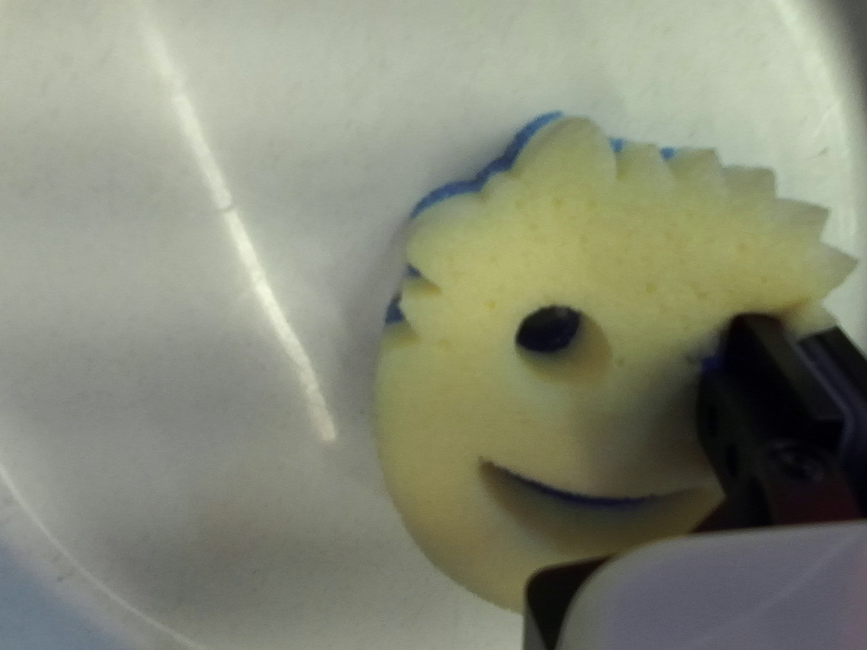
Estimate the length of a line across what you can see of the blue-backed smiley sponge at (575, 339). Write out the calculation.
Real size ≈ 10.1 cm
Edge pixels: (435, 564), (696, 149)
Apparent size = sqrt((696 - 435)^2 + (564 - 149)^2) = 490 px
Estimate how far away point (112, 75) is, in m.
0.158
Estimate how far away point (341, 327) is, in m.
0.182
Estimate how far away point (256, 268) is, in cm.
17.5
